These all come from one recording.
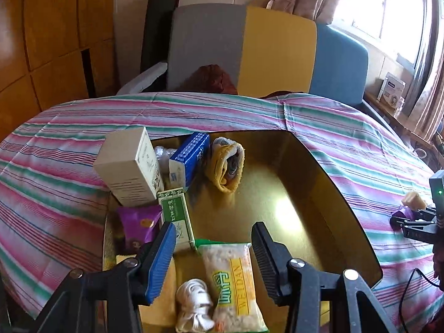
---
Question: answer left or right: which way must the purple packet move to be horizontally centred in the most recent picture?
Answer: right

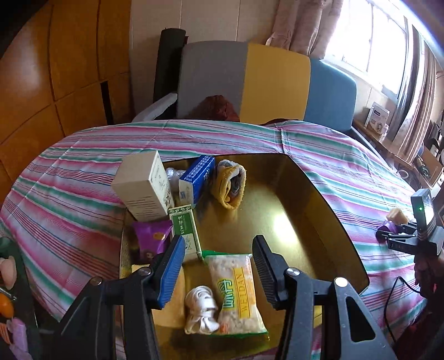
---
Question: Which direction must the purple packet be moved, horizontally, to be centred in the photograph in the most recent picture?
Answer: right

